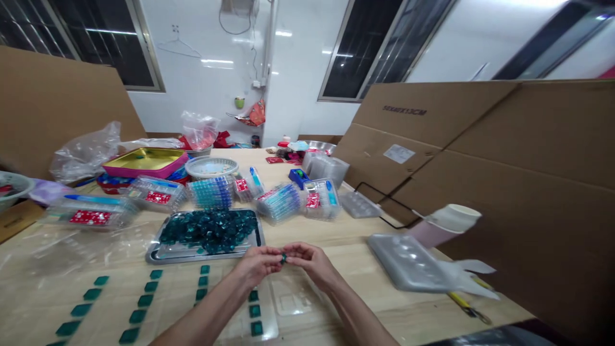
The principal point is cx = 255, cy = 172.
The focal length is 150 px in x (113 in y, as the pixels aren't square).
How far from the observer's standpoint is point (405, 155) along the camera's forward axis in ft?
1.715

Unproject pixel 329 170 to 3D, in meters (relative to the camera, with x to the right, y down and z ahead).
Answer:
(0.321, -0.014, 0.654)

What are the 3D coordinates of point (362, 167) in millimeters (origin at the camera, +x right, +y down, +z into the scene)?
(484, -32, 686)

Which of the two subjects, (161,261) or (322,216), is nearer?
(161,261)

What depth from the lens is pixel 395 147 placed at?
21.71 inches

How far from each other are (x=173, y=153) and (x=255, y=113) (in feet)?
3.893

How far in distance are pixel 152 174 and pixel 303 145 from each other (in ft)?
2.681

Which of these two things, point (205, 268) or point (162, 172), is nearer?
point (205, 268)

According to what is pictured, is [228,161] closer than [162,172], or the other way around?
[162,172]

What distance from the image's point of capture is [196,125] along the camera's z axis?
0.865 m

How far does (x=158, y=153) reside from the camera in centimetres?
78.8

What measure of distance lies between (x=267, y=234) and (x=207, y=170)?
44.2 cm

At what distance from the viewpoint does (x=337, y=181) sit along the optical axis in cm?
67.3

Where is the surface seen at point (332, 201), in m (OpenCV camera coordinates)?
(0.242, 0.119, 0.479)

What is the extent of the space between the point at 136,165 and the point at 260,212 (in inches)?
28.52

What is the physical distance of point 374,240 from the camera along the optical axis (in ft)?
1.477

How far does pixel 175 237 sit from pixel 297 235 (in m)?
0.369

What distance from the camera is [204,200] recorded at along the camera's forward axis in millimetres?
542

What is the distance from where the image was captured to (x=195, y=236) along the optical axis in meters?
0.427

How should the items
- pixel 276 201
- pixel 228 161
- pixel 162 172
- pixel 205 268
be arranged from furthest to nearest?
1. pixel 228 161
2. pixel 162 172
3. pixel 276 201
4. pixel 205 268

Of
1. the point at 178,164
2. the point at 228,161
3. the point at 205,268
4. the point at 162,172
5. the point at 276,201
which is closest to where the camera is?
the point at 205,268

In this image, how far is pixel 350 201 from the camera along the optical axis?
63.3cm

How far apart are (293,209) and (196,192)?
352mm
